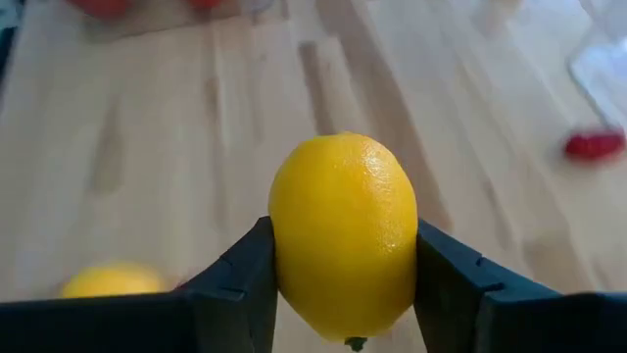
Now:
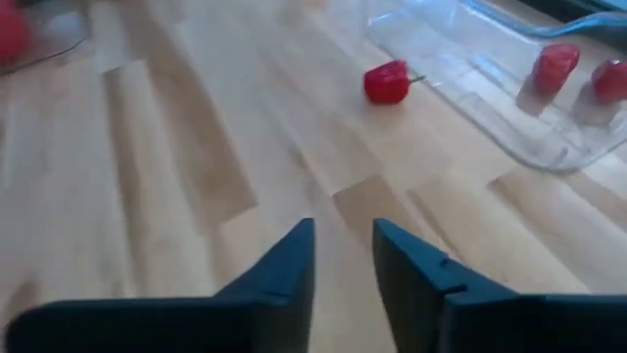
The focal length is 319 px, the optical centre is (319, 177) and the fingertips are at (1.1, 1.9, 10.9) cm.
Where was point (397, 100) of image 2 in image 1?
[593, 158]
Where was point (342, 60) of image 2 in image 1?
[540, 95]
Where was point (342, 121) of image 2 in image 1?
[532, 163]
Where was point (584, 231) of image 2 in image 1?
out of view
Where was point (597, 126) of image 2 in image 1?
out of view
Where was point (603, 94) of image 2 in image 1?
out of view
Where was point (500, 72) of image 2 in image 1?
out of view
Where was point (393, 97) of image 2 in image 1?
[590, 158]
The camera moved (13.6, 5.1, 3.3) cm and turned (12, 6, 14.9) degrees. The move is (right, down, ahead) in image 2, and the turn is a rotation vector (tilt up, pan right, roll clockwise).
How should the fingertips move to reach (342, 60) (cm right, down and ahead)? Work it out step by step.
In image 1: (540, 95)
Lens distortion: small
Without the rotation = (540, 95) rotated by (-12, -6, -14.9) degrees = (469, 122)
Shift in x = 469 - 342 = 127 px
Pixels from centre = 469 - 319 = 150 px
Depth = (focal length * move right - pixels from centre * move ahead) / shift = (319 * 13.6 - 150 * 3.3) / 127 = (4338.4 - 495) / 127 = 3843.4 / 127 = 30.3 cm
Right of the camera = (x - centre x) * depth / focal length = (342 - 319) * 30.3 / 319 = 2.2 cm
Down from the camera = (y - centre y) * depth / focal length = (60 - 177) * 30.3 / 319 = -11.1 cm
From the fingertips = (right, down, depth) - fingertips = (2.2, -11.1, 30.3) - (1.1, 1.9, 10.9) = (1.1, -13.0, 19.4) cm
Is that point where the fingertips would close? no
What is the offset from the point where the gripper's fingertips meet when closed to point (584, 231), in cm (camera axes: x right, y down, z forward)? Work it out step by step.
In image 1: out of view, so can't triangulate
Depth: about 18.6 cm
Right of the camera: about 15.7 cm
Down from the camera: about 3.2 cm
From the fingertips = (right, down, depth) - fingertips = (15.7, 3.2, 18.6) - (1.1, 1.9, 10.9) = (14.6, 1.3, 7.7) cm
Is that point where the fingertips would close? no
